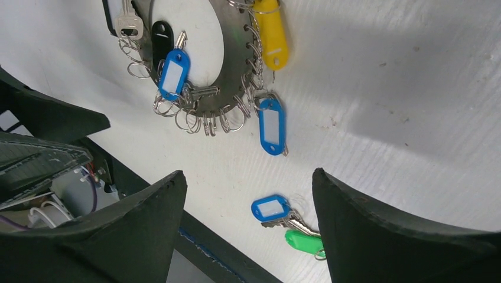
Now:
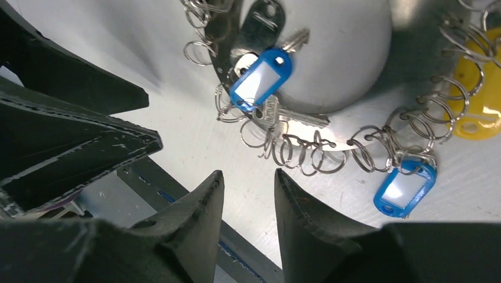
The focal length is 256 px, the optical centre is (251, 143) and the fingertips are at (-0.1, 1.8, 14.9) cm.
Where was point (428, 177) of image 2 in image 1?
[277, 110]
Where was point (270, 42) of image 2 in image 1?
[170, 47]
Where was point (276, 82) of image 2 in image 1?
[182, 72]
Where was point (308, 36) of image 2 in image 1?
[185, 35]
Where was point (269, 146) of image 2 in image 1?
[197, 125]
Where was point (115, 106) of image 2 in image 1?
[85, 130]
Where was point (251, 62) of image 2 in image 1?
[163, 64]
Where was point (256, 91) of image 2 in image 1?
[174, 84]
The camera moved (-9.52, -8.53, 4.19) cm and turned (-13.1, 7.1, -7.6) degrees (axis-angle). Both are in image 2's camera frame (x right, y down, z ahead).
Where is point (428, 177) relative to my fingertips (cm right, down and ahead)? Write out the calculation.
In image 1: (277, 110)
Lens distortion: small
Corrected for the turn = (277, 110) rotated by (13.1, -7.1, 7.6) degrees = (254, 50)
Parallax in x = 254 - 428 = -174 px
Pixels from centre = 254 - 251 = 3 px
Depth = (focal length × move right - pixels from centre × move ahead) / parallax = (256 × (-9.52) - 3 × 4.19) / (-174) = (-2437.12 - 12.57) / (-174) = -2449.69 / (-174) = 14.1 cm
Right of the camera ≈ 9.9 cm
Down from the camera ≈ 1.9 cm
From the fingertips = (right, down, depth) - fingertips = (9.9, 1.9, 14.1) - (-0.1, 1.8, 14.9) = (10.0, 0.1, -0.8) cm
Is that point where the fingertips would close? no
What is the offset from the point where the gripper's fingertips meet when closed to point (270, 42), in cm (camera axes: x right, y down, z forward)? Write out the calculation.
In image 1: (170, 47)
Lens distortion: small
Corrected for the turn = (170, 47) rotated by (13.1, -7.1, 7.6) degrees = (140, -49)
Parallax in x = 140 - 270 = -130 px
Pixels from centre = 140 - 251 = -111 px
Depth = (focal length × move right - pixels from centre × move ahead) / parallax = (256 × (-9.52) - (-111) × 4.19) / (-130) = (-2437.12 - (-465.09)) / (-130) = -1972.03 / (-130) = 15.2 cm
Right of the camera = (x - centre x) × depth / focal length = (270 - 251) × 15.2 / 256 = 1.1 cm
Down from the camera = (y - centre y) × depth / focal length = (42 - 143) × 15.2 / 256 = -6.0 cm
From the fingertips = (right, down, depth) - fingertips = (1.1, -6.0, 15.2) - (-0.1, 1.8, 14.9) = (1.2, -7.8, 0.3) cm
Is that point where the fingertips would close? no
